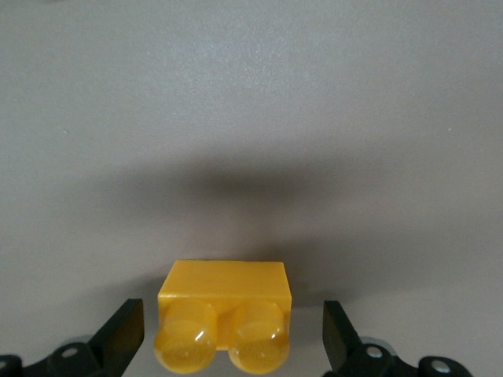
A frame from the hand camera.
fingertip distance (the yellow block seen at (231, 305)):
2 centimeters
